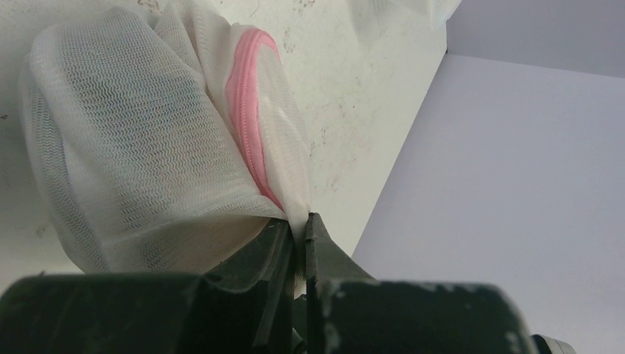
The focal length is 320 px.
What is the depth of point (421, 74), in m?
0.727
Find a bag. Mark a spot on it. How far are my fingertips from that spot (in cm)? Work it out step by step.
Where the fingertips would meet: pixel (299, 217), depth ~ 14.9 cm
Bag: pixel (163, 122), depth ~ 12.1 cm
Ahead = object depth - fingertip depth = 12.1 - 14.9 = -2.8 cm
Right of the fingertips ~ -5.1 cm
Down from the fingertips ~ -3.9 cm
Total distance = sqrt(ahead**2 + right**2 + down**2) = sqrt((-2.8)**2 + (-5.1)**2 + (-3.9)**2) = 7.0 cm
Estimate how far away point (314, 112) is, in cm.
42.1
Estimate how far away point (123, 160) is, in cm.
11.6
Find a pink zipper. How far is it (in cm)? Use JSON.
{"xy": [242, 88], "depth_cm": 12.4}
